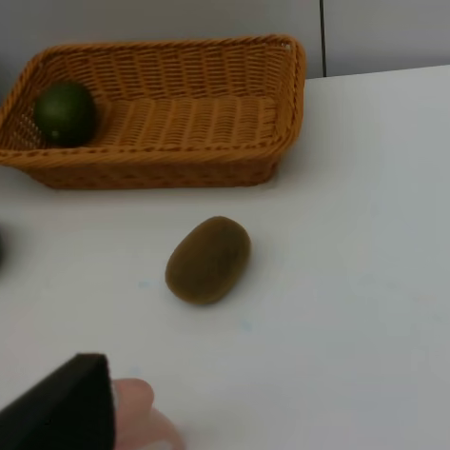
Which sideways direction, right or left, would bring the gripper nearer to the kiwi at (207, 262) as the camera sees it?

left

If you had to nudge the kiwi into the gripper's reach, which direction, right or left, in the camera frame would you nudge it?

right

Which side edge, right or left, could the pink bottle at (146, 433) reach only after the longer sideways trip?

right

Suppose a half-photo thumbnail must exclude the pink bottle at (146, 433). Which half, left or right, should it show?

right

